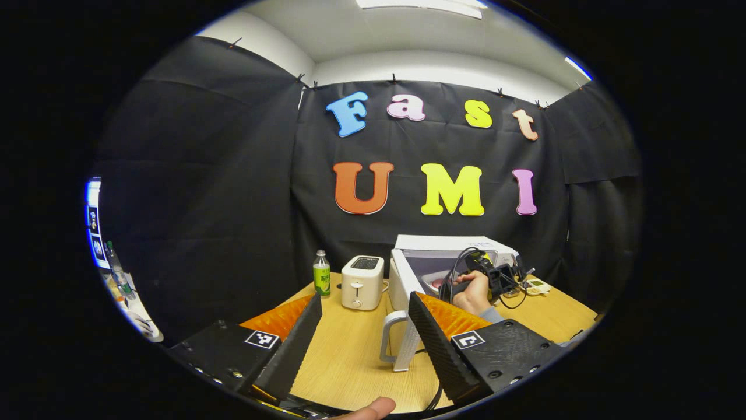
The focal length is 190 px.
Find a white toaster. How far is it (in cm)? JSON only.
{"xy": [362, 282], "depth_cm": 54.8}
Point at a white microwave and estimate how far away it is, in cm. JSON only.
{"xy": [454, 248], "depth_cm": 57.1}
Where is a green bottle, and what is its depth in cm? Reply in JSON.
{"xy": [321, 280], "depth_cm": 61.5}
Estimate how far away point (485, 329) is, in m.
0.067
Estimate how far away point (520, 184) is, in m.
0.825
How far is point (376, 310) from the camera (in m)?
0.566
